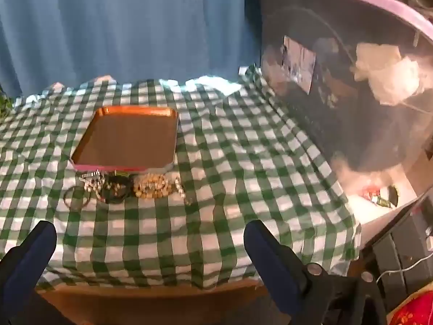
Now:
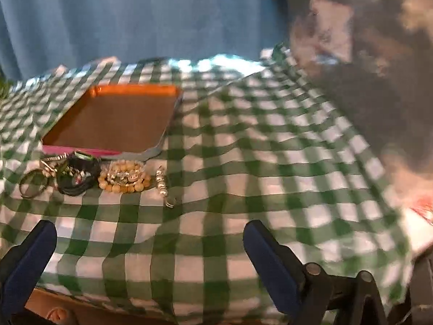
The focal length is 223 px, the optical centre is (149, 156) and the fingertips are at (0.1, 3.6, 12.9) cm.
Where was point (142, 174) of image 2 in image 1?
[165, 183]
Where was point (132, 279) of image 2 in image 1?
[177, 253]
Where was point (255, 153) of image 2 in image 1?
[239, 163]
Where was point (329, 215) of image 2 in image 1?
[292, 202]
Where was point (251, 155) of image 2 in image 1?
[237, 165]
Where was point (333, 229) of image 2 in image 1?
[296, 211]
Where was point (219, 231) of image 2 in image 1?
[223, 217]
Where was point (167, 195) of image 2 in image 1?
[186, 196]
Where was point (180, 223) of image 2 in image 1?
[200, 214]
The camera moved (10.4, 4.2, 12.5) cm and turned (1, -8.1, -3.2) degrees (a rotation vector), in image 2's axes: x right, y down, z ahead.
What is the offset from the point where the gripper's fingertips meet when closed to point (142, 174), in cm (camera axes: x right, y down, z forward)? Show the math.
Match in image 1: (165, 183)
Lens distortion: small
With the camera's turn undone = (165, 183) rotated by (-1, 8.1, 3.2) degrees = (196, 189)
Disparity in x = 196 - 142 = 54 px
Pixels from centre = 196 - 149 = 47 px
Depth = (focal length * move right - pixels from centre * move ahead) / disparity = (223 * 10.4 - 47 * 12.5) / 54 = (2319.2 - 587.5) / 54 = 1731.7 / 54 = 32.1 cm
Right of the camera = (x - centre x) * depth / focal length = (142 - 149) * 32.1 / 223 = -1.0 cm
Down from the camera = (y - centre y) * depth / focal length = (174 - 156) * 32.1 / 223 = 2.6 cm
Offset = (right, down, depth) - fingertips = (-1.0, 2.6, 32.1) - (0.1, 3.6, 12.9) = (-1.1, -1.0, 19.2) cm
If I closed now, would that point be between the fingertips? no
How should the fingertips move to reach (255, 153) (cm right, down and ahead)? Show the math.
Match in image 1: (239, 163)
Lens distortion: noticeable, but triangulation still works here
With the camera's turn undone = (239, 163) rotated by (-1, 8.1, 3.2) degrees = (278, 174)
Disparity in x = 278 - 255 = 23 px
Pixels from centre = 278 - 149 = 129 px
Depth = (focal length * move right - pixels from centre * move ahead) / disparity = (223 * 10.4 - 129 * 12.5) / 23 = (2319.2 - 1612.5) / 23 = 706.7 / 23 = 30.7 cm
Right of the camera ≈ 15.7 cm
Down from the camera ≈ -0.4 cm
Offset = (right, down, depth) - fingertips = (15.7, -0.4, 30.7) - (0.1, 3.6, 12.9) = (15.6, -4.0, 17.8) cm
If I closed now, would that point be between the fingertips? no
